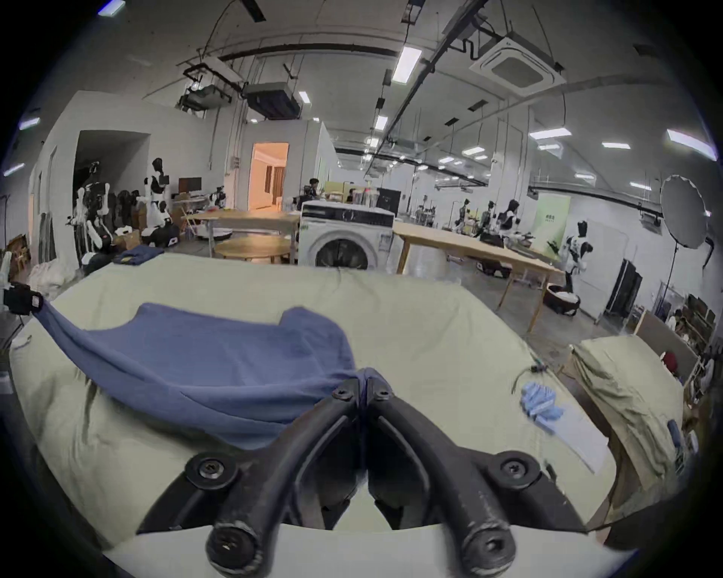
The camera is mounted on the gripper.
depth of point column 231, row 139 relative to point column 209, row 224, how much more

2.75 m more distance.

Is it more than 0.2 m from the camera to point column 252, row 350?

yes

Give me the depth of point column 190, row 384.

About 0.28 m.

